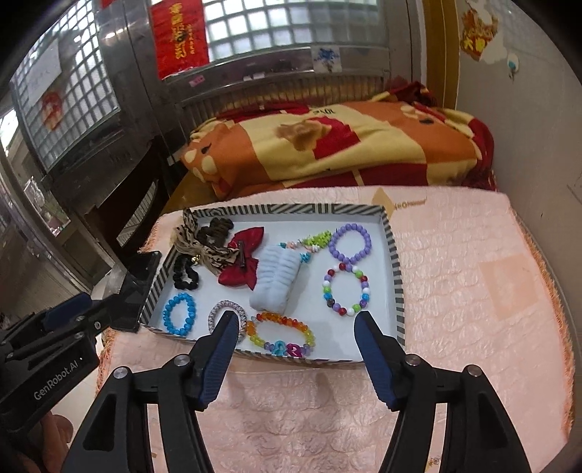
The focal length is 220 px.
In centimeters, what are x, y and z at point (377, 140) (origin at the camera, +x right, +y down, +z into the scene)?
(14.3, -20.0, 32.5)

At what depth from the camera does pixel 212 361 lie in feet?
0.26

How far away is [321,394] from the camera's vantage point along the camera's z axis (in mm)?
203

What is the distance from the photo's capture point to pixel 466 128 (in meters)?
0.31

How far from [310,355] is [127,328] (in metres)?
0.28

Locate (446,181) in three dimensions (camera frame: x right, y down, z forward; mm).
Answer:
(314, -157, 361)

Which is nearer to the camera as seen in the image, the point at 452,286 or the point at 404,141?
the point at 452,286

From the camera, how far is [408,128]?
32.2cm

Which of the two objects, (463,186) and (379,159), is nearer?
(379,159)

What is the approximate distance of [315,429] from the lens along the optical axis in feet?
0.59

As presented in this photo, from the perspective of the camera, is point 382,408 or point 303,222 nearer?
point 382,408

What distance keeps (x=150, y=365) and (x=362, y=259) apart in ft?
1.10

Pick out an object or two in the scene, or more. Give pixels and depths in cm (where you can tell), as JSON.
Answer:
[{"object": "silver braided ring", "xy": [215, 312]}, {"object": "red bow", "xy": [242, 262], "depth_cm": 30.0}, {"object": "pale blue scrunchie", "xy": [277, 281], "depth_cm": 25.4}, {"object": "purple bracelet", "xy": [349, 243]}, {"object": "multicolour bracelet", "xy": [345, 289]}, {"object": "orange bead bracelet", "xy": [279, 327]}]

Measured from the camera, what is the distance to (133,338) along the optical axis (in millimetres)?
266

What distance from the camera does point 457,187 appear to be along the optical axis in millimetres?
339

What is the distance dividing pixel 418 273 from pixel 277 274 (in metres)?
0.19

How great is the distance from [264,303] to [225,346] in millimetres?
155

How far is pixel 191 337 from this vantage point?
26.1 cm
